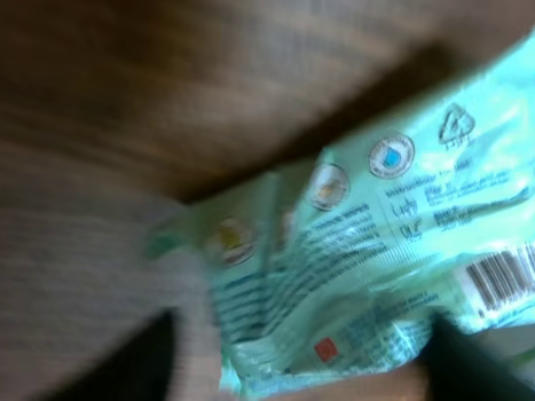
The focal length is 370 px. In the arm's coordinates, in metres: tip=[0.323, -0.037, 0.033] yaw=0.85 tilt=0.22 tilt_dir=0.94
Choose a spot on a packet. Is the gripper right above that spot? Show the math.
Packet: pixel (433, 219)
Spot straight below the gripper: (282, 289)
Offset right in the picture ≈ 0.047 m
Offset up in the picture ≈ 0.017 m
Picture right, in the arm's axes = (cos(yaw), sin(yaw)) = (cos(0.85), sin(0.85)) = (0.660, 0.751)
Picture up, in the arm's axes = (-sin(yaw), cos(yaw)) = (-0.751, 0.660)
Move = offset right × picture right + offset up × picture up = 0.047 × (0.660, 0.751) + 0.017 × (-0.751, 0.660) = (0.018, 0.047) m
New position = tip + move = (0.323, -0.037) + (0.018, 0.047) = (0.341, 0.010) m
Length of the move = √(0.018² + 0.047²) = 0.050 m
Lined up (within 0.02 m)? 0.050 ≥ 0.02, so no
